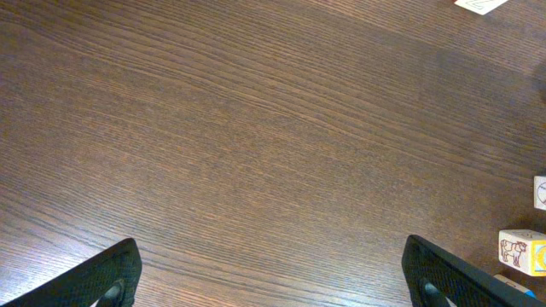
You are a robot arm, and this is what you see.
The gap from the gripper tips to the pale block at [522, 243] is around 26.0 cm.
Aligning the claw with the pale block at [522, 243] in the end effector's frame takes 21.4 cm to the right and 10.1 cm down.
